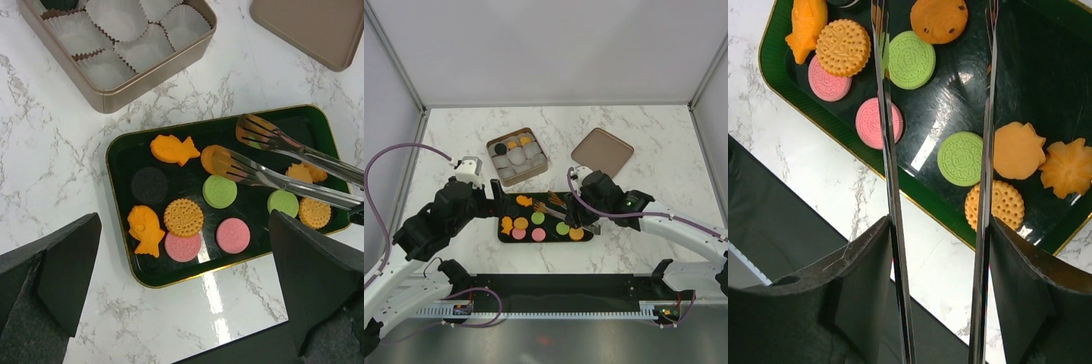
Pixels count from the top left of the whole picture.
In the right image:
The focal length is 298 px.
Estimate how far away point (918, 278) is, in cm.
28.9
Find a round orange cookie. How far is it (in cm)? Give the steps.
Pixel: (939, 19)
Opposite edges: (910, 22), (967, 22)
Apparent size = 967 - 910 = 57 px
True size ≈ 4.3 cm
Depth = focal length × true size / apparent size = 298 × 4.3 / 57 = 22.5 cm
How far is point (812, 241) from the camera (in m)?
0.321
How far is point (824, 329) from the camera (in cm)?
6.2
